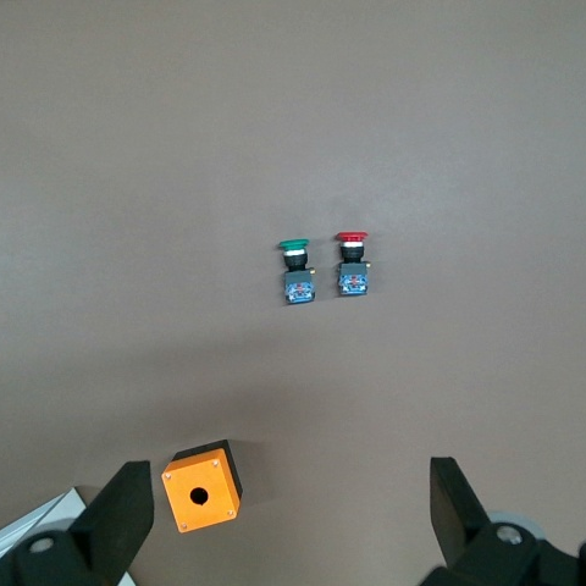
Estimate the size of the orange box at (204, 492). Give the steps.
Physical size ≈ 9.7 cm
Edges: (192, 448), (213, 523)
Size in the image = √((213 − 192)² + (523 − 448)²) = 78 px
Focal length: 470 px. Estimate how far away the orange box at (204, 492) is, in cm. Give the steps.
Distance = focal length × physical size ÷ size in the image = 470 × 9.7 ÷ 78 = 58.4 cm
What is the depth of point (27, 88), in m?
0.579
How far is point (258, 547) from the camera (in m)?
0.637
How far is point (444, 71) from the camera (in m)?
0.591
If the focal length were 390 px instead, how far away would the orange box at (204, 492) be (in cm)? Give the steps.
Distance = focal length × physical size ÷ size in the image = 390 × 9.7 ÷ 78 = 48.5 cm
